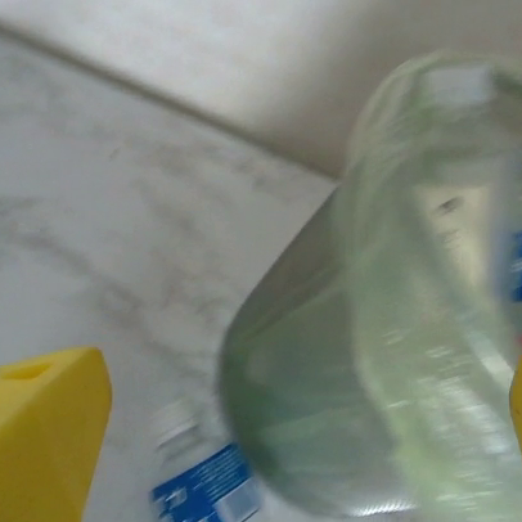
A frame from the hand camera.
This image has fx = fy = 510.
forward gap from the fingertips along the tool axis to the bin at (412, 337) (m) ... 0.089
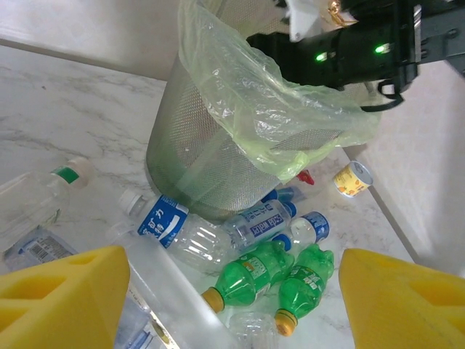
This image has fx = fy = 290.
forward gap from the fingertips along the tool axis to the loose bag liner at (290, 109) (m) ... 0.177
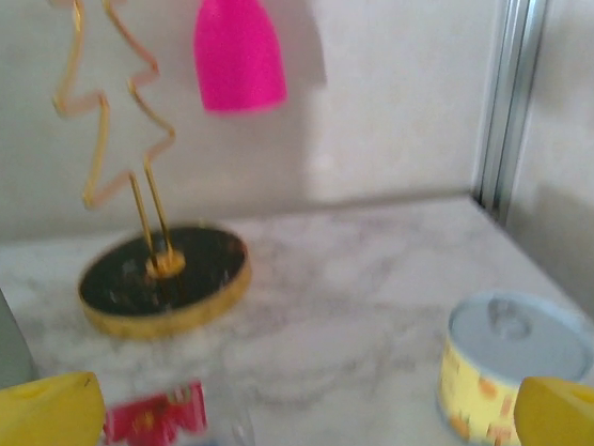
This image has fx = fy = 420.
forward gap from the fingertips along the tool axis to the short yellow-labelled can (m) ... 0.093
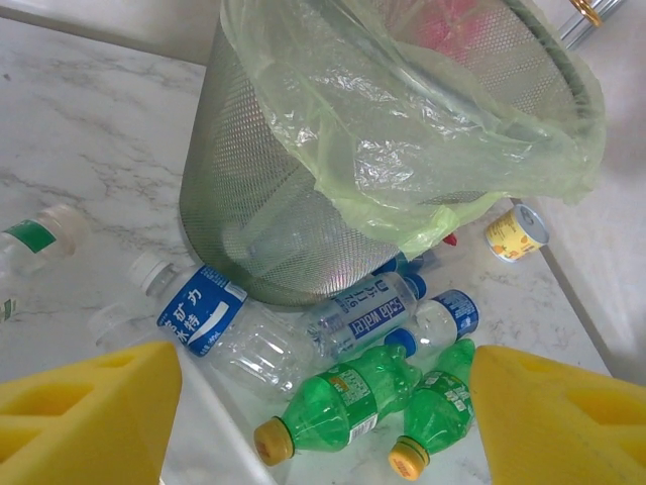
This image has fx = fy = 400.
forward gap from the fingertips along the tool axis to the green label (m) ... 0.178
